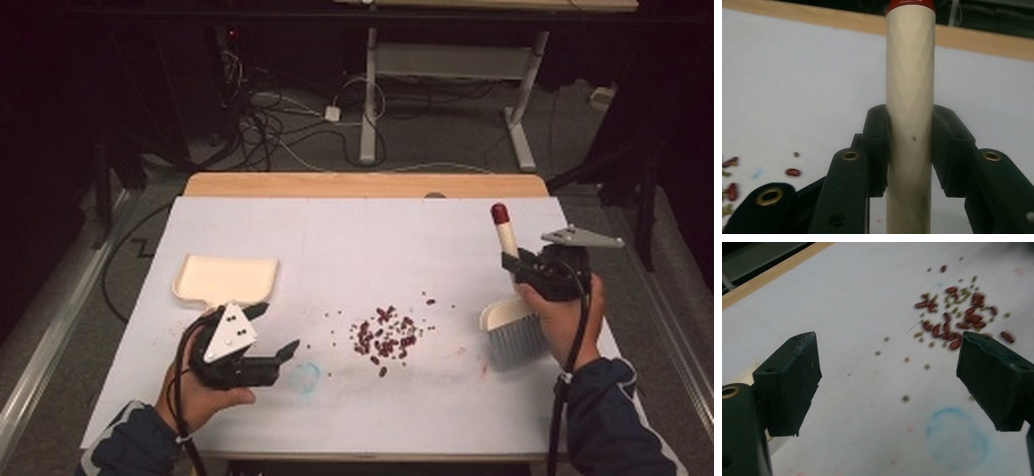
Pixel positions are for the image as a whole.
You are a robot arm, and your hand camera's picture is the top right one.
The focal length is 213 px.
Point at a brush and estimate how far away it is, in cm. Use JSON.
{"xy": [909, 97], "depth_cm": 9.0}
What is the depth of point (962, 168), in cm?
7.7
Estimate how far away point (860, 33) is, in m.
0.366
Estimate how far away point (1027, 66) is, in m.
0.292
